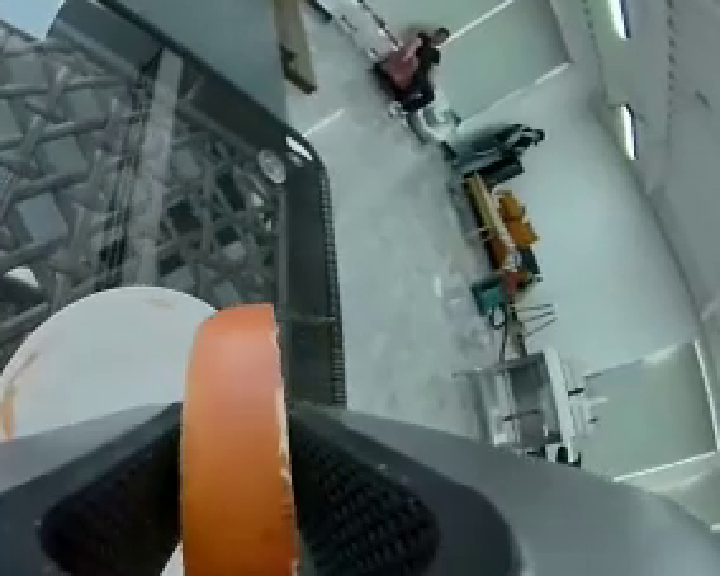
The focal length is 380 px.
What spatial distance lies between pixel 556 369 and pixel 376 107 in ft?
10.195

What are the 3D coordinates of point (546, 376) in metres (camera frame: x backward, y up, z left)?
(-3.015, -0.692, -1.439)

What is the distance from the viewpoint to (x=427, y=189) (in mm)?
4537

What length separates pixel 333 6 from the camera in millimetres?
3672

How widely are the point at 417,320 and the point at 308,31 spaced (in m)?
2.872

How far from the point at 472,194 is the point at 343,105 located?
296.8 centimetres

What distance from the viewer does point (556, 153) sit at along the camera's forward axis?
6.078 m

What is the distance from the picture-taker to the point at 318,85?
288.0cm

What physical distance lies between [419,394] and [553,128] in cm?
556.2

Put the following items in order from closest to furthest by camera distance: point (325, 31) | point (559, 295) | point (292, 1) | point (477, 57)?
point (292, 1)
point (325, 31)
point (477, 57)
point (559, 295)

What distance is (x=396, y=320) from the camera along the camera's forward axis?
8.817ft

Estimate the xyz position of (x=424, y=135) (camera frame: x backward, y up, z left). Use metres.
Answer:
(-5.149, 2.047, -0.964)

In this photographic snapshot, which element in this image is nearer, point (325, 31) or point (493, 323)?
point (325, 31)

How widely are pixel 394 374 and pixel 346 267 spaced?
0.721 metres

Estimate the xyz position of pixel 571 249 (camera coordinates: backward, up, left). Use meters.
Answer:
(-5.895, 0.486, -3.266)

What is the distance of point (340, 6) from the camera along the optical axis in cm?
368.8

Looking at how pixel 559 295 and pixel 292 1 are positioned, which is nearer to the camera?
pixel 292 1

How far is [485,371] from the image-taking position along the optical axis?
11.727ft

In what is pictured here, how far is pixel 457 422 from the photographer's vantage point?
3111 mm

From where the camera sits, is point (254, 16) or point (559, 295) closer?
point (254, 16)

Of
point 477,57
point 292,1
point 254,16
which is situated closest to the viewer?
point 254,16

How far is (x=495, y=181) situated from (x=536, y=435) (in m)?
4.092

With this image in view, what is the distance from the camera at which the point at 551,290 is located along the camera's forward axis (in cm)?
598.4
